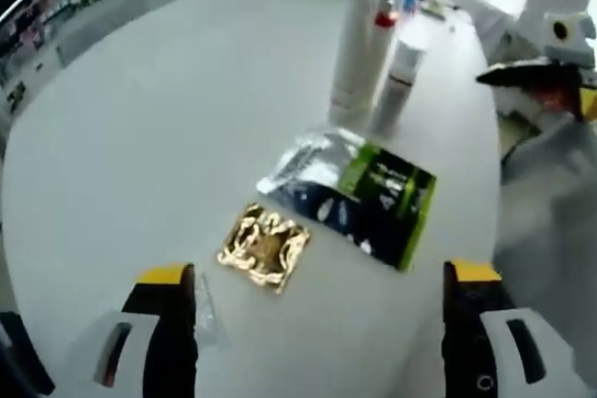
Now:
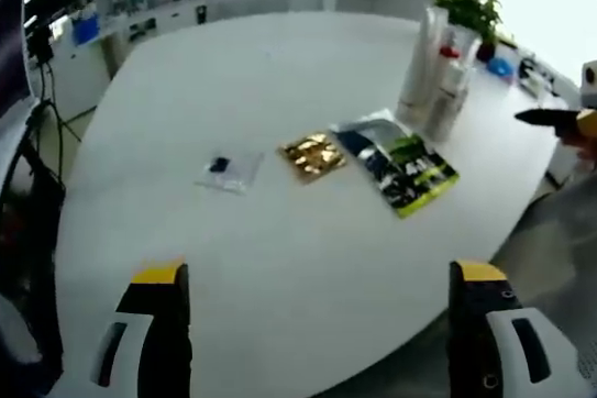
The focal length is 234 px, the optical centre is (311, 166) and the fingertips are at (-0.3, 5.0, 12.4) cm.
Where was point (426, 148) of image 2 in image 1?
[388, 158]
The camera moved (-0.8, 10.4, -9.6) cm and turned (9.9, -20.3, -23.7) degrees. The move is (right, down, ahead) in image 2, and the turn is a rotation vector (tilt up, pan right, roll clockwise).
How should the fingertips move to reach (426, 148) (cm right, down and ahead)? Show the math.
Same point in image 1: (388, 158)
Lens distortion: small
Without the rotation = (388, 158) rotated by (-9.9, 20.3, 23.7) degrees = (484, 260)
Disparity in y = 260 − 148 = 112 px
Pixels from centre = 260 − 166 = 94 px
Depth = (focal length × move down − pixels from centre × move ahead) ÷ disparity = (234 × 10.4 − 94 × (-9.6)) ÷ 112 = (2433.6 − (-902.4)) ÷ 112 = 3336 ÷ 112 = 29.8 cm
Right of the camera ≈ 16.0 cm
Down from the camera ≈ -2.4 cm
Offset = (right, down, depth) − fingertips = (16.0, -2.4, 29.8) − (-0.3, 5.0, 12.4) = (16.3, -7.4, 17.4) cm
Is that point where the fingertips would close? no
